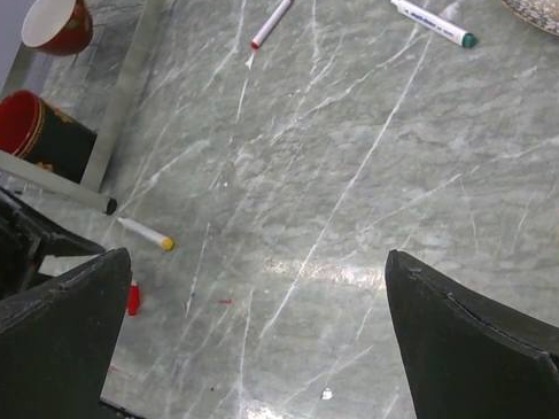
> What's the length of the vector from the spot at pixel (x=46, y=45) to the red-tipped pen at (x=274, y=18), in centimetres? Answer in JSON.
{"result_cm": 36.8}
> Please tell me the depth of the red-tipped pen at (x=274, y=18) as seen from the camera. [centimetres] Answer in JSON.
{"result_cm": 54.1}
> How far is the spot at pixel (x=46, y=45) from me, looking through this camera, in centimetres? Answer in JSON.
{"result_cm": 66.6}
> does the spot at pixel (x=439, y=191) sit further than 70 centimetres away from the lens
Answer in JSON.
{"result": false}
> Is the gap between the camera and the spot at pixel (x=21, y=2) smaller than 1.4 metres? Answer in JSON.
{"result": true}
